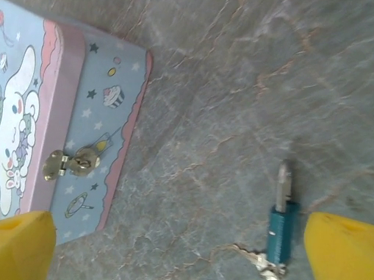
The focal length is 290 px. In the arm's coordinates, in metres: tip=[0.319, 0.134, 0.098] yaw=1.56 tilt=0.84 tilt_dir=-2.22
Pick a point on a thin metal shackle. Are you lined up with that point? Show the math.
Thin metal shackle: pixel (283, 186)
Where the gripper would land if lowered vertically: (274, 186)
Error right in the image ≈ 0.005 m
Error up in the image ≈ 0.000 m
Image right, in the arm's axes = (cos(yaw), sin(yaw)) = (cos(1.56), sin(1.56)) = (0.011, 1.000)
Image up, in the arm's axes = (-sin(yaw), cos(yaw)) = (-1.000, 0.011)
Move = error right * image right + error up * image up = 0.005 * (0.011, 1.000) + 0.000 * (-1.000, 0.011) = (0.000, 0.005) m
New position = tip + move = (0.319, 0.134) + (0.000, 0.005) = (0.319, 0.139) m
Distance to move = sqrt(0.000^2 + 0.005^2) = 0.005 m
Lined up (within 0.02 m)? 0.005 < 0.02, so yes
